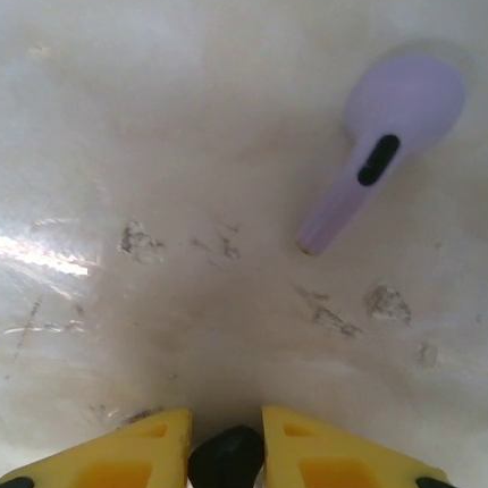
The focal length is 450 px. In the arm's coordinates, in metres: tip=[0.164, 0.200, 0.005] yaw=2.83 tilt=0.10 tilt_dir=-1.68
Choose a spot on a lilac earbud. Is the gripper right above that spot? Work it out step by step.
Lilac earbud: pixel (385, 153)
Going straight down, the gripper lands at: (226, 429)
Offset right in the picture ~ 0.021 m
Offset up in the picture ~ 0.057 m
Picture right, in the arm's axes = (cos(yaw), sin(yaw)) = (cos(2.83), sin(2.83)) = (-0.952, 0.307)
Picture up, in the arm's axes = (-sin(yaw), cos(yaw)) = (-0.307, -0.952)
Move = offset right * picture right + offset up * picture up = 0.021 * (-0.952, 0.307) + 0.057 * (-0.307, -0.952) = (-0.037, -0.048) m
Goal = tip + move = (0.164, 0.200) + (-0.037, -0.048) = (0.127, 0.152) m
Length of the move = sqrt((-0.037)**2 + (-0.048)**2) = 0.061 m
Lined up (within 0.02 m)? 0.061 >= 0.02, so no
